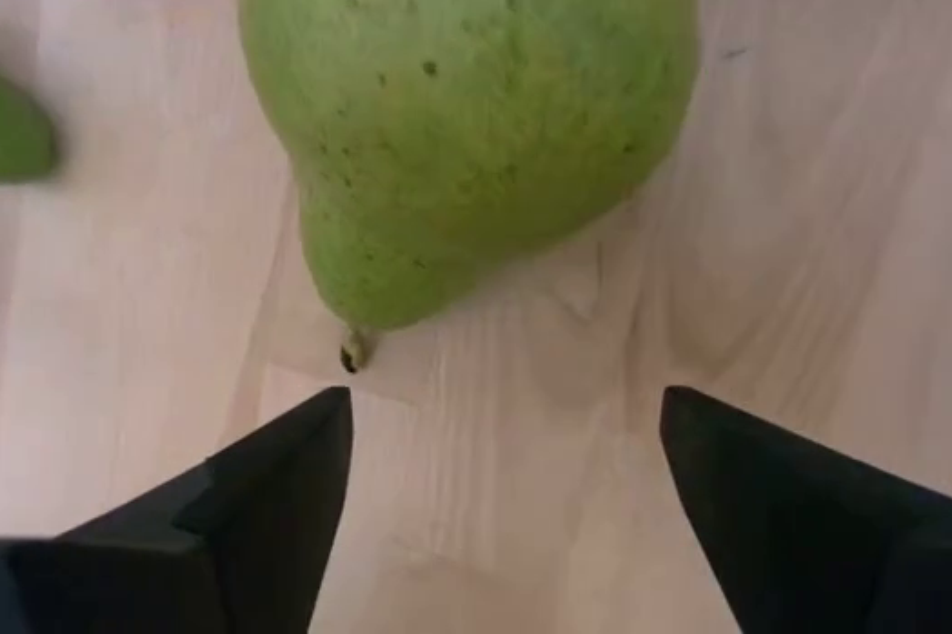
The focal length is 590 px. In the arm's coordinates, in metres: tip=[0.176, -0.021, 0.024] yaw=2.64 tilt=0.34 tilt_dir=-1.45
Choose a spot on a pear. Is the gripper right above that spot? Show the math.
Pear: pixel (466, 135)
Going straight down, the gripper lands at: (524, 377)
Error right in the image ≈ -0.002 m
Error up in the image ≈ 0.046 m
Image right, in the arm's axes = (cos(yaw), sin(yaw)) = (cos(2.64), sin(2.64)) = (-0.877, 0.481)
Image up, in the arm's axes = (-sin(yaw), cos(yaw)) = (-0.481, -0.877)
Move = error right * image right + error up * image up = -0.002 * (-0.877, 0.481) + 0.046 * (-0.481, -0.877) = (-0.020, -0.041) m
New position = tip + move = (0.176, -0.021) + (-0.020, -0.041) = (0.156, -0.062) m
Length of the move = sqrt((-0.020)^2 + (-0.041)^2) = 0.046 m
Lined up (within 0.02 m)? 0.046 >= 0.02, so no
